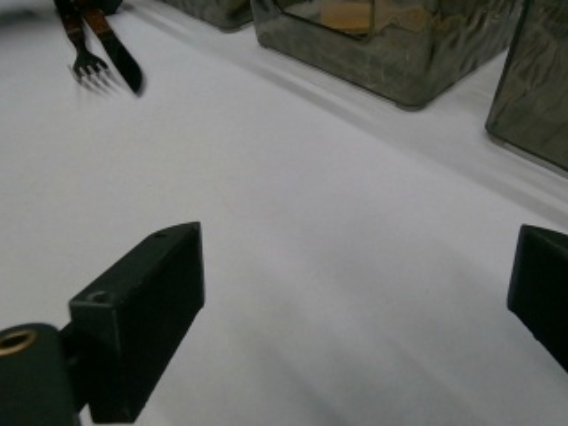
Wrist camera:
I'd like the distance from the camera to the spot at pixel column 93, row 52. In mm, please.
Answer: 319 mm
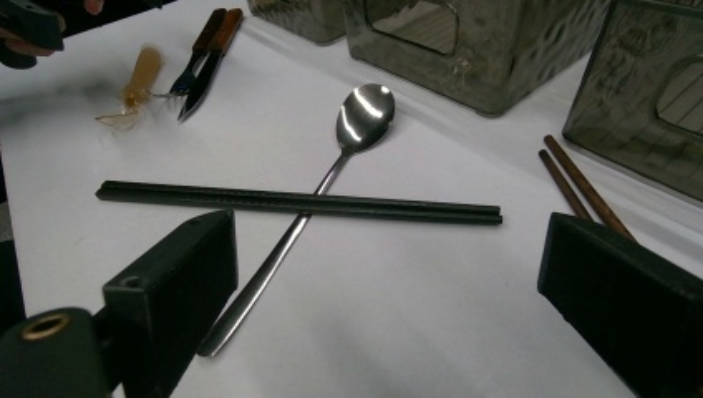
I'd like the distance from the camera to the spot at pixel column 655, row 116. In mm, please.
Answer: 159 mm
